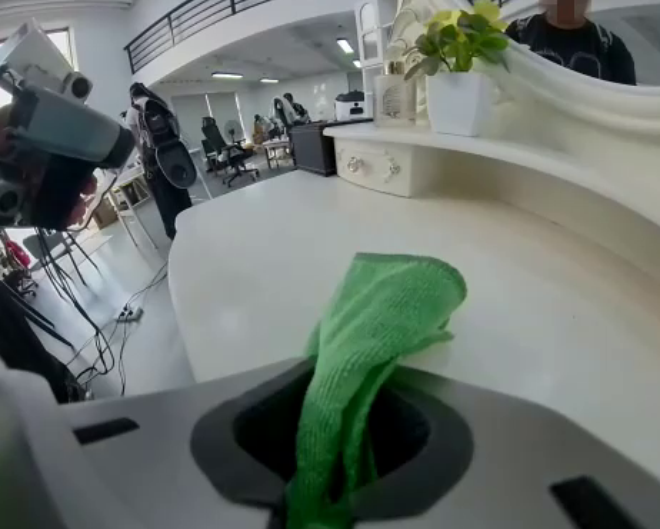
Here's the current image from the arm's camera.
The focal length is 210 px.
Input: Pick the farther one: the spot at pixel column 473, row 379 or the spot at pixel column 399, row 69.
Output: The spot at pixel column 399, row 69.
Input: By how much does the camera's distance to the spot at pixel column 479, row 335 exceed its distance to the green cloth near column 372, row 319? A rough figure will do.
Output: ~39 mm.
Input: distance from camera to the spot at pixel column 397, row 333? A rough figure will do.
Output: ~73 mm.
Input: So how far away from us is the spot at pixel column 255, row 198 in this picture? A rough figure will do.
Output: ~359 mm.
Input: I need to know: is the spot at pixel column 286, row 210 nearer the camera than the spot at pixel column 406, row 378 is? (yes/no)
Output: No.
